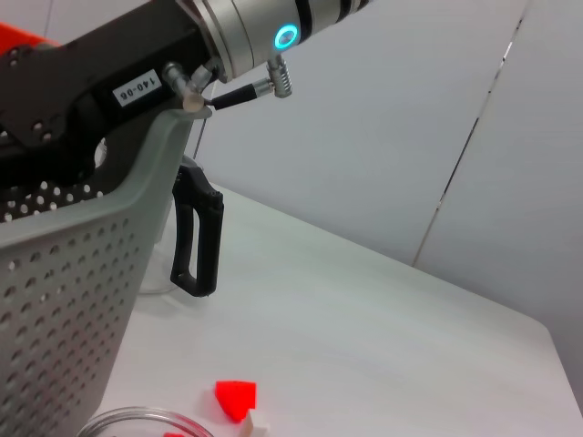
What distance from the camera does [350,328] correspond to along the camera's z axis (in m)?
0.57

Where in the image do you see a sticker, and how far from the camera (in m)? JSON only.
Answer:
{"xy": [140, 87], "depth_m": 0.246}

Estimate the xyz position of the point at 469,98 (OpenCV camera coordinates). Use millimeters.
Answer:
(262, -177, 797)

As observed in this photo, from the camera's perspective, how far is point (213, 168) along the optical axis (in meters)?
0.91

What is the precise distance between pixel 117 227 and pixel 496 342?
0.55 m

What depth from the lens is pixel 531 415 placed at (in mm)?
526

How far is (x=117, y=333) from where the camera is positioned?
0.989 ft

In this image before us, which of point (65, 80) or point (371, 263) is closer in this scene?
point (65, 80)

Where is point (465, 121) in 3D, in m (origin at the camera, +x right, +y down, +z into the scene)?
(0.259, -0.146, 0.805)

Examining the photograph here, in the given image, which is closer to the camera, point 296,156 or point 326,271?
point 326,271

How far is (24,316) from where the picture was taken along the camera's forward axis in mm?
204

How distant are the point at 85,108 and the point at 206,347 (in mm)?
257

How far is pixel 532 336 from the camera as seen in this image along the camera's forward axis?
73.0 cm

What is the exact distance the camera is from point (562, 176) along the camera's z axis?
0.78m

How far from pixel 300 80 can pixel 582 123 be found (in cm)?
39.9

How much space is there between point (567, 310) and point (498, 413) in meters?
0.38

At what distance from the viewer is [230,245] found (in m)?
0.68

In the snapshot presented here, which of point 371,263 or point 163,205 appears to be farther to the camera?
point 371,263
